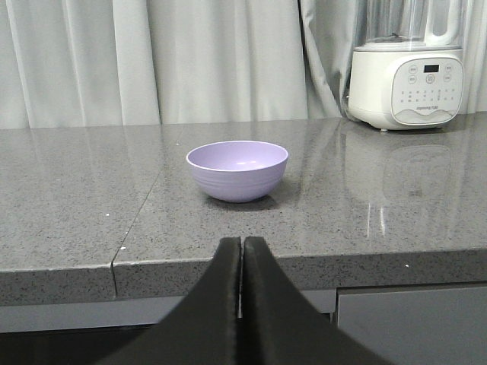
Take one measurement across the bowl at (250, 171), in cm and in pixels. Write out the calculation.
Physical size ≈ 11.4 cm
Opposite edges: (191, 171), (284, 171)
Size in the image = 284 − 191 = 93 px
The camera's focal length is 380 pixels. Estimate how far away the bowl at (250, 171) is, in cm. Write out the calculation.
Depth = focal length × physical size / size in the image = 380 × 11.4 / 93 = 46.6 cm
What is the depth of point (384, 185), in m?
0.54
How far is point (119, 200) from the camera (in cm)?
51.5
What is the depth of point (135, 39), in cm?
90.0
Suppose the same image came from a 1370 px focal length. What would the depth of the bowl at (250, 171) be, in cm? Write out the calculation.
Depth = focal length × physical size / size in the image = 1370 × 11.4 / 93 = 167.9 cm
